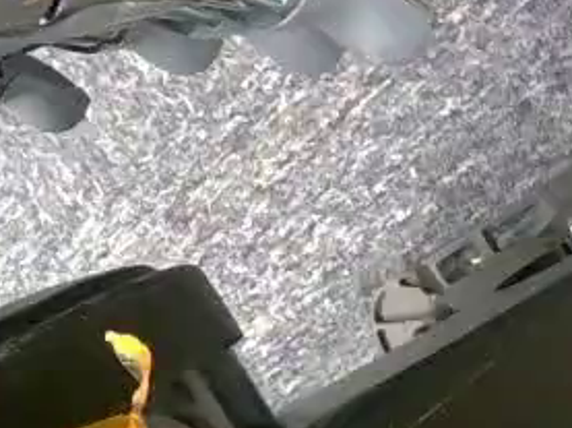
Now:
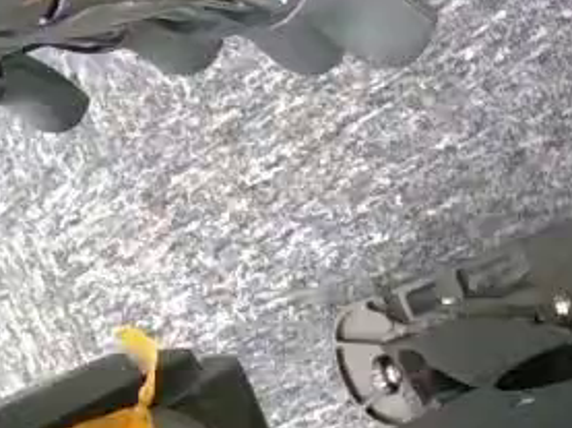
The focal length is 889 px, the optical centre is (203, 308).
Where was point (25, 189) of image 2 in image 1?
[52, 231]
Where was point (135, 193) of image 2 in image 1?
[157, 215]
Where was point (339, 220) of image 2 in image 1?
[359, 204]
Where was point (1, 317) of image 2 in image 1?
hidden
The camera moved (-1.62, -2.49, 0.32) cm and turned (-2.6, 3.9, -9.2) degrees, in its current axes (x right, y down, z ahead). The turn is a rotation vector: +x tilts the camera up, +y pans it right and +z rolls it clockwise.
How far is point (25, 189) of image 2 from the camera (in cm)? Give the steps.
Same point in image 1: (52, 231)
Lens distortion: small
With the camera's turn undone = (52, 231) rotated by (2.6, -3.9, 9.2) degrees = (6, 160)
Parallax in y = 160 − 189 = -29 px
Pixels from centre = 160 − 308 = -148 px
Depth = (focal length × move down − pixels from centre × move ahead) / parallax = (889 × (-2.49) − (-148) × 0.32) / (-29) = (-2213.61 − (-47.36)) / (-29) = -2166.25 / (-29) = 74.7 cm
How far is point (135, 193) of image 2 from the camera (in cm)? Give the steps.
Same point in image 1: (157, 215)
Lens distortion: small
With the camera's turn undone = (157, 215) rotated by (2.6, -3.9, 9.2) degrees = (115, 162)
Parallax in y = 162 − 193 = -31 px
Pixels from centre = 162 − 308 = -146 px
Depth = (focal length × move down − pixels from centre × move ahead) / parallax = (889 × (-2.49) − (-146) × 0.32) / (-31) = (-2213.61 − (-46.72)) / (-31) = -2166.89 / (-31) = 69.9 cm
